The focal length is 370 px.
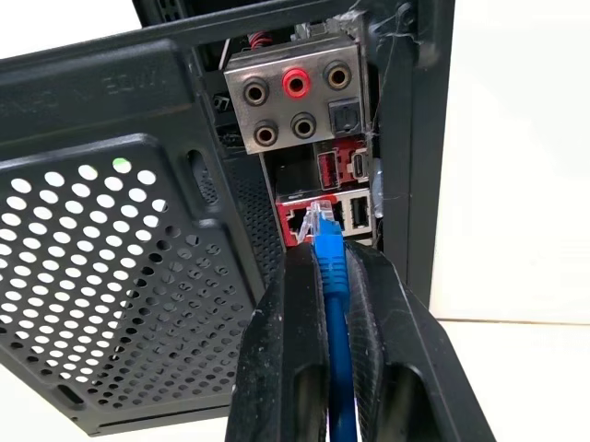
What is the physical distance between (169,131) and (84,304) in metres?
0.082

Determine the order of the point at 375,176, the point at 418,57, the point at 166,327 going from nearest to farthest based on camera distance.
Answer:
the point at 418,57 < the point at 375,176 < the point at 166,327

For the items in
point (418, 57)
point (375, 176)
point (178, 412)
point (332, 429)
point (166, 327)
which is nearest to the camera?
point (332, 429)

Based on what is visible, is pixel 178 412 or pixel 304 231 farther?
pixel 178 412

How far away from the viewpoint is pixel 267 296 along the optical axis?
0.234 feet

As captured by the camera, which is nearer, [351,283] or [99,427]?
[351,283]

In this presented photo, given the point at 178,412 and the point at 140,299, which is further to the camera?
the point at 178,412

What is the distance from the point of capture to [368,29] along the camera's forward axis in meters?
0.091

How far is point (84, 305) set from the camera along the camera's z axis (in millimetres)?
139

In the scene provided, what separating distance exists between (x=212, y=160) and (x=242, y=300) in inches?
2.35

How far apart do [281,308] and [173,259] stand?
0.241 ft

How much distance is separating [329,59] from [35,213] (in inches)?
3.96

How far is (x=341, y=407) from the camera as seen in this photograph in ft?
0.218

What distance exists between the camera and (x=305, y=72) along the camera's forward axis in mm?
97

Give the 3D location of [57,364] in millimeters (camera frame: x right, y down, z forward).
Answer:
(-103, 64, 160)

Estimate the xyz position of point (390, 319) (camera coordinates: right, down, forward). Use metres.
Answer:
(0.018, 0.018, 0.064)

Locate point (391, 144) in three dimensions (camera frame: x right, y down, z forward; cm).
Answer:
(2.9, -2.2, 10.5)

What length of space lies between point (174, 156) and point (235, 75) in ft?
0.096

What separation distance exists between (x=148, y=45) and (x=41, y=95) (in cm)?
3.1

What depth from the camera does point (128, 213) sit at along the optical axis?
11.5 centimetres

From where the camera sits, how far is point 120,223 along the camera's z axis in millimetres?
117

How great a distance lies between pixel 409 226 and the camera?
4.79 inches

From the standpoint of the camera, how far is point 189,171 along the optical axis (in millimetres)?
110
